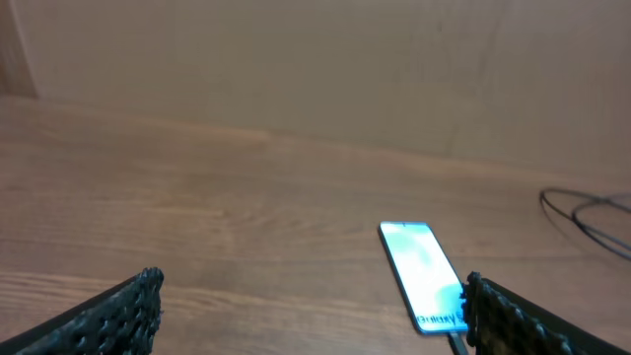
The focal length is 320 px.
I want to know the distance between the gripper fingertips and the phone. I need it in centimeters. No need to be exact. 32 centimeters
